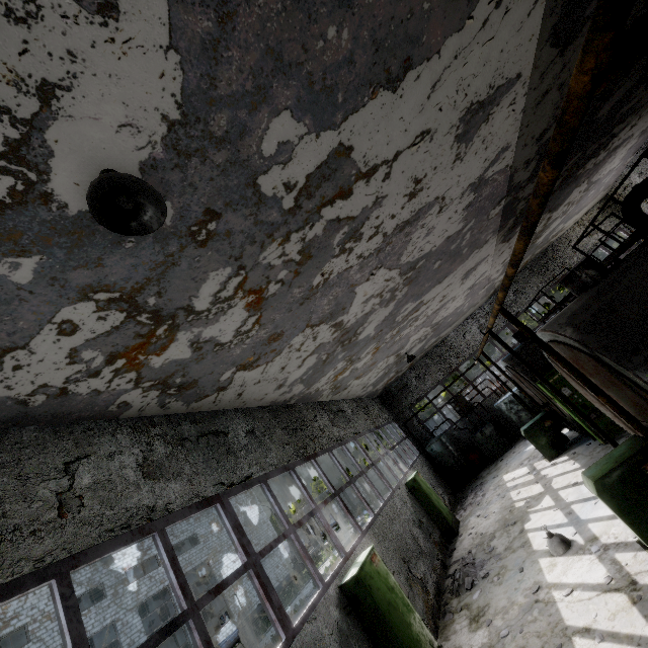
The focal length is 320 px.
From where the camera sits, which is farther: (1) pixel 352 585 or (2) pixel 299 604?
(2) pixel 299 604

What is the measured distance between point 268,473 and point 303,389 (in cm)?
345

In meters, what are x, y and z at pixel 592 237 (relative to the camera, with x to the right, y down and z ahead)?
(15.62, -5.03, 18.83)

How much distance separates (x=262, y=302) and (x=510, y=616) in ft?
26.2

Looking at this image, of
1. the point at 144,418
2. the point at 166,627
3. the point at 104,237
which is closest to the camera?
the point at 104,237

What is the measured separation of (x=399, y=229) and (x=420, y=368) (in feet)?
52.8

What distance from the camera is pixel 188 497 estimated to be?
17.8ft

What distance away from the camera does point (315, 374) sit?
10.3 metres

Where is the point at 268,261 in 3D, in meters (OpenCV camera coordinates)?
(-0.84, -0.95, 4.94)

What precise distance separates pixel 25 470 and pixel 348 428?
1075 centimetres

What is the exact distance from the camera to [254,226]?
167 inches

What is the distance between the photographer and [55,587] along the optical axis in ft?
11.5

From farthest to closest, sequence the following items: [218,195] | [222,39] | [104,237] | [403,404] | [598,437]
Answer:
[403,404]
[598,437]
[218,195]
[104,237]
[222,39]

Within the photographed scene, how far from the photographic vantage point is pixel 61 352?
3.85 meters

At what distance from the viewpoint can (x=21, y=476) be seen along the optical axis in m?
3.93

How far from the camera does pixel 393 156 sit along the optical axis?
16.1 ft

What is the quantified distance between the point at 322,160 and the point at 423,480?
46.4 feet

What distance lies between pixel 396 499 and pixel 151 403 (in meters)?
9.59

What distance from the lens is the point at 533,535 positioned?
8578mm

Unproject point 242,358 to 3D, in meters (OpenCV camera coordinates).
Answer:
(-1.68, 0.72, 6.66)

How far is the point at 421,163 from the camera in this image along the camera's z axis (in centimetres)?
550

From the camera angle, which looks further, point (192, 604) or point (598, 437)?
point (598, 437)

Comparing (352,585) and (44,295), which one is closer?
(44,295)
